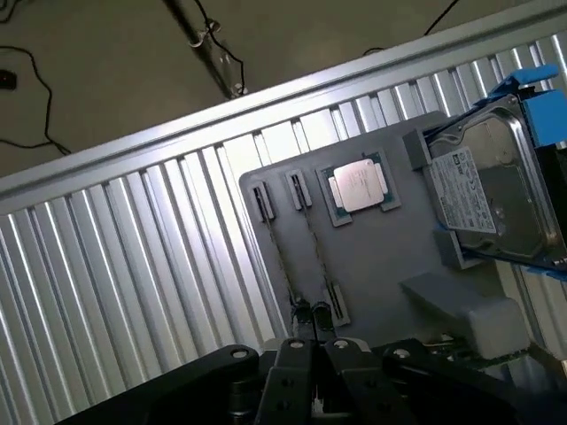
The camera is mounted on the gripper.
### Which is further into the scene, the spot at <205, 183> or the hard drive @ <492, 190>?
the spot at <205, 183>

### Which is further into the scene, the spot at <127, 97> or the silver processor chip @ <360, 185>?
the spot at <127, 97>

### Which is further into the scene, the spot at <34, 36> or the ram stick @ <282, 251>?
the spot at <34, 36>

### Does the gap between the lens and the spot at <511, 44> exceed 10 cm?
yes

